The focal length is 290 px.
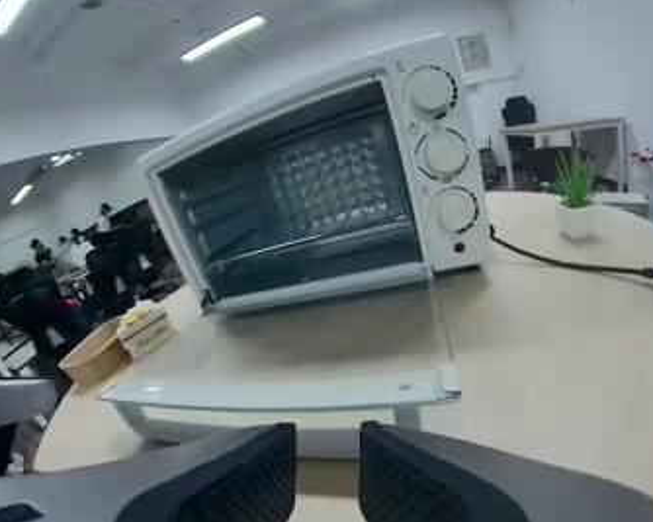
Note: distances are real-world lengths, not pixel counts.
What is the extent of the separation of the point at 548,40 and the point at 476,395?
4.573 m

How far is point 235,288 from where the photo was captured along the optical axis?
0.454 m

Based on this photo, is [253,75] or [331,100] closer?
[331,100]

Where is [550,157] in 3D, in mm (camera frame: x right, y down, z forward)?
(1472, -705, 1650)

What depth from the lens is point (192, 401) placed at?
0.638 ft

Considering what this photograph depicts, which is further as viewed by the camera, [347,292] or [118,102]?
[118,102]

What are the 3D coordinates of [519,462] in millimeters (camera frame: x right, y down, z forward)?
(55, 57, 65)

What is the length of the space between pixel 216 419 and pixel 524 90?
5.383 metres

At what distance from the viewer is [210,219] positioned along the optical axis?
46.7 cm

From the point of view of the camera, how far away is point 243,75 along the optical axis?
438.8 centimetres

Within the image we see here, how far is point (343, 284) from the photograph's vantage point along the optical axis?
376mm

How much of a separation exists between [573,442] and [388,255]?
295 millimetres

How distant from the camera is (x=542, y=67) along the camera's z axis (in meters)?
3.034

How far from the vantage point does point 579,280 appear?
0.262m

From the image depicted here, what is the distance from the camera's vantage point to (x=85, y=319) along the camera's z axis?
6.579 ft

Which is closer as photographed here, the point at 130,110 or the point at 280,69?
the point at 130,110

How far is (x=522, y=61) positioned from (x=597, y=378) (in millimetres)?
5183

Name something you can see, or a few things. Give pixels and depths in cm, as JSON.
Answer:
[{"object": "handle", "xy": [280, 399], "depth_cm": 17.7}]
